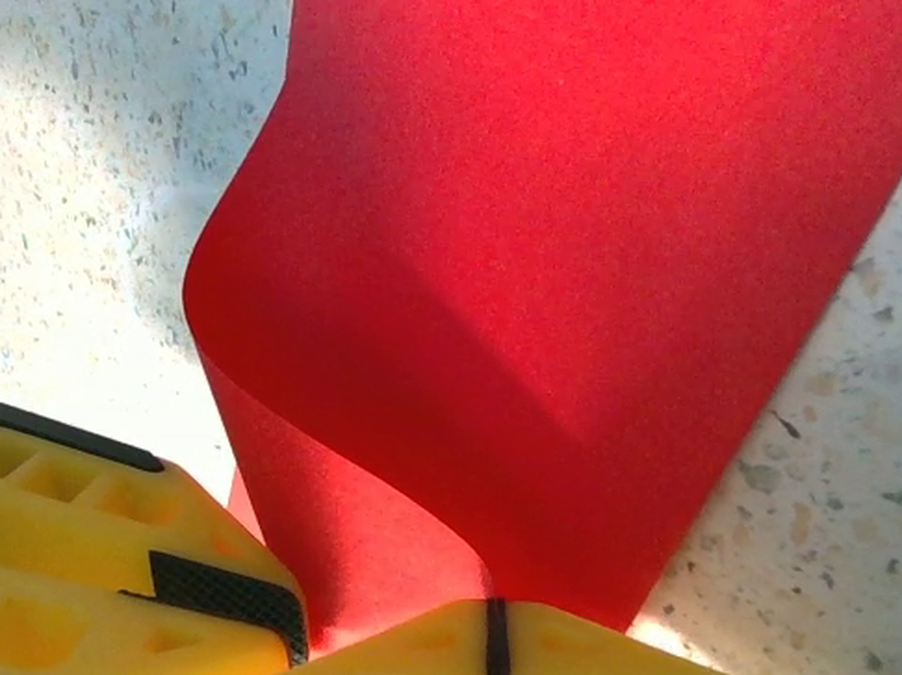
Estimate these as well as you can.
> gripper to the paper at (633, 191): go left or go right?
Right
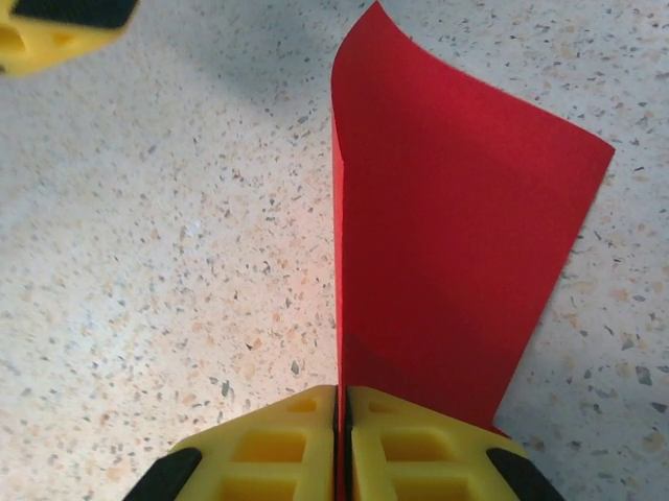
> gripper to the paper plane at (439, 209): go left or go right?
Right
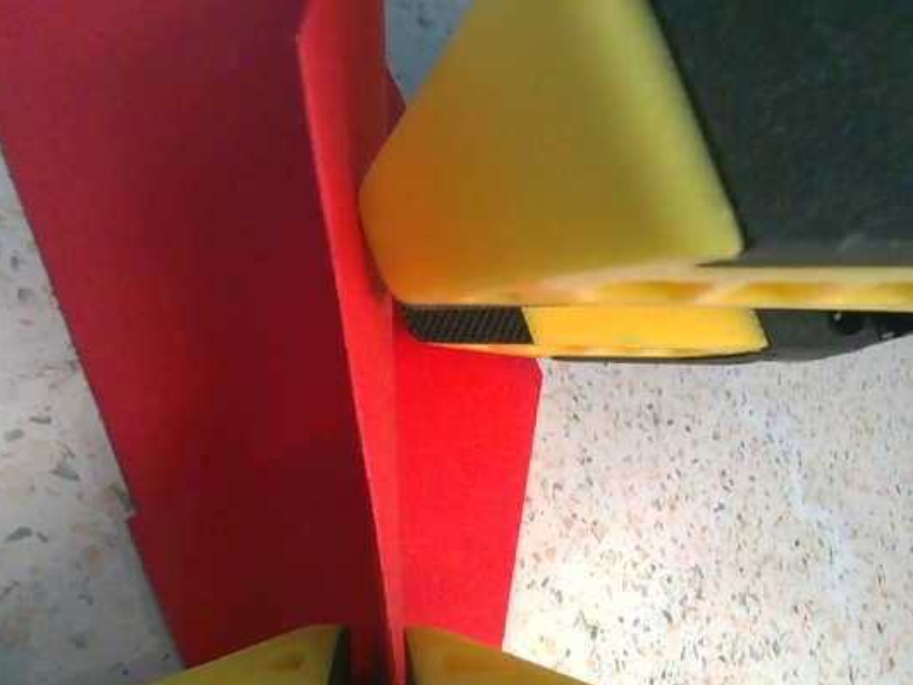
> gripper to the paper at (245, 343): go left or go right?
Left
